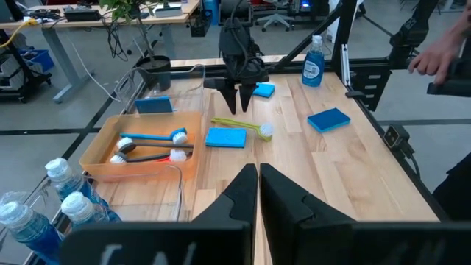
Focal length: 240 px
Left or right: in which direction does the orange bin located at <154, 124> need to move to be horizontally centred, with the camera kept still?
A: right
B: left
A
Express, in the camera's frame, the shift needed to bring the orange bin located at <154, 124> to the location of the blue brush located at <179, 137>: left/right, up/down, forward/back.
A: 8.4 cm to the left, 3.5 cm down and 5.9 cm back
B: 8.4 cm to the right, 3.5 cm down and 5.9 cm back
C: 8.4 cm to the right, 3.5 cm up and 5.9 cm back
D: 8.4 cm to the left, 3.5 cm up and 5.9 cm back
B
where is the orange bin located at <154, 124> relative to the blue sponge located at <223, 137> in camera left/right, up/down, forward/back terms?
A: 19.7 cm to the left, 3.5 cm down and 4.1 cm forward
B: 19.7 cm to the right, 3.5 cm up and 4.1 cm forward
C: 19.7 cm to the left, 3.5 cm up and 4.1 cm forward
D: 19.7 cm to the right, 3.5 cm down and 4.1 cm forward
C
